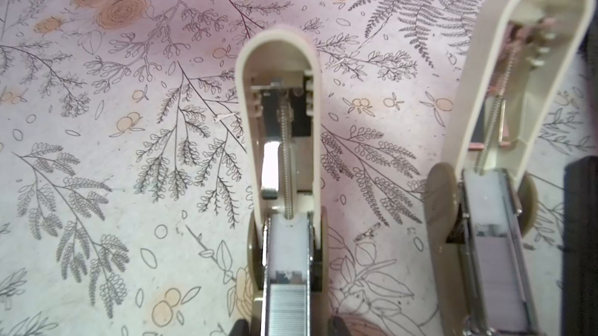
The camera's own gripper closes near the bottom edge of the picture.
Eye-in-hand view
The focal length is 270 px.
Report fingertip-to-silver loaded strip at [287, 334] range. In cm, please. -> 1.6cm
